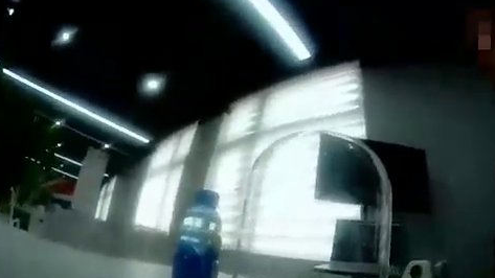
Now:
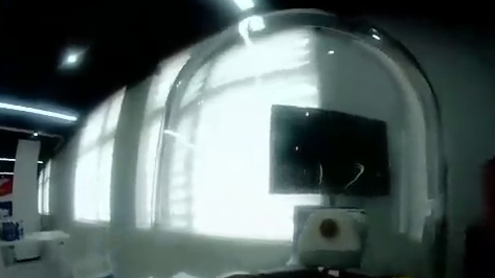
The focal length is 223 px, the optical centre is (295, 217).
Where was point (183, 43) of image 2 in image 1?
[251, 89]
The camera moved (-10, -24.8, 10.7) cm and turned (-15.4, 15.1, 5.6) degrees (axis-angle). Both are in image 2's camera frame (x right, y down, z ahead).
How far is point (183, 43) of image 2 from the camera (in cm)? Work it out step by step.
Match in image 1: (251, 89)
Lens distortion: too large to triangulate
Depth by eye: about 174.8 cm
